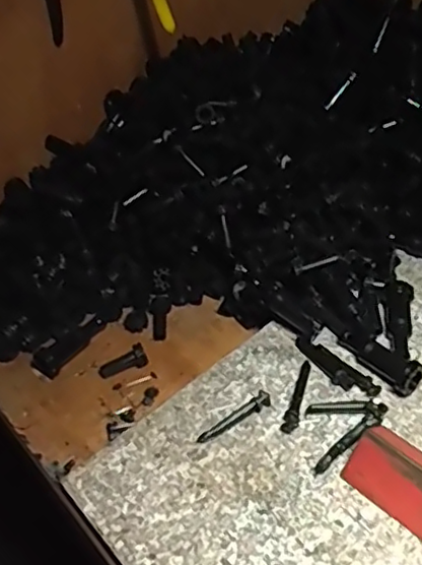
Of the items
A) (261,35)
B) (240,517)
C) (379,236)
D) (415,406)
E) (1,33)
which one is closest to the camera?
(240,517)

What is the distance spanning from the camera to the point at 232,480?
1.395 ft

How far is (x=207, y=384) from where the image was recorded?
1.578 ft

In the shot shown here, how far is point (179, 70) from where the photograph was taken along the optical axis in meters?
0.622

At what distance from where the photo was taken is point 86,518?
417 millimetres

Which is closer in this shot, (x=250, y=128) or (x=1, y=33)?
(x=1, y=33)

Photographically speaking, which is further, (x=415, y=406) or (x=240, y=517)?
(x=415, y=406)

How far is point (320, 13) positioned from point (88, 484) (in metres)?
0.573

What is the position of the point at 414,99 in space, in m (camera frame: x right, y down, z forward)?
(0.201, -0.181, 0.620)

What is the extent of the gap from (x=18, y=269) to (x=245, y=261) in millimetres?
205

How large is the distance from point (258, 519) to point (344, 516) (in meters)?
0.054

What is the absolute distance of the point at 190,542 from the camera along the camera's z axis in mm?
398

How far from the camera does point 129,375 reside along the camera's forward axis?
52.6 centimetres

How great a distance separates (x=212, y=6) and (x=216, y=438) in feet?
1.411

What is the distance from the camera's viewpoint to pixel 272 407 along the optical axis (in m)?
0.460

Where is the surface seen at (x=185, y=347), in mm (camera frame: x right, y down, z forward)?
(-22, 54, 546)

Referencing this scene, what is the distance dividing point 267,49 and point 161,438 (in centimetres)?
43.5

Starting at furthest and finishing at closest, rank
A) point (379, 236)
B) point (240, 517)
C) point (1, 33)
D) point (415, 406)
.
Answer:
point (379, 236) > point (1, 33) > point (415, 406) > point (240, 517)

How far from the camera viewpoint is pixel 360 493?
0.412 m

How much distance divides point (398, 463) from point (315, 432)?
6.3cm

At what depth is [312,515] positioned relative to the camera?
404 mm

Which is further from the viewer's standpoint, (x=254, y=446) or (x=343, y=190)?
(x=343, y=190)

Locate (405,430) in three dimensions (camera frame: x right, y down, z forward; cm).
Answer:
(13.3, 10.1, 44.1)
